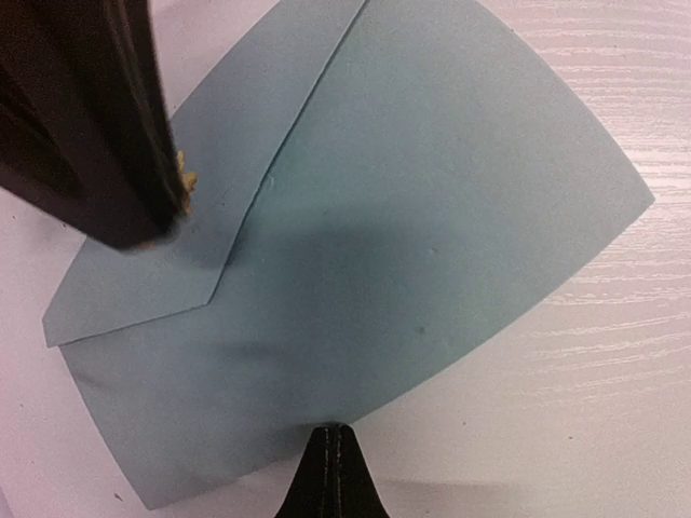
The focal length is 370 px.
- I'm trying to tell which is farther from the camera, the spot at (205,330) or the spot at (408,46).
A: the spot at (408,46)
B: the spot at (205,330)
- B: the spot at (205,330)
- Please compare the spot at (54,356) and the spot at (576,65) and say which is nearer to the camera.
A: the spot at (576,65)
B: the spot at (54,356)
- A: the spot at (576,65)
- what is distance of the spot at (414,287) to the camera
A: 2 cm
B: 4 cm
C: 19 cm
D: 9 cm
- D: 9 cm
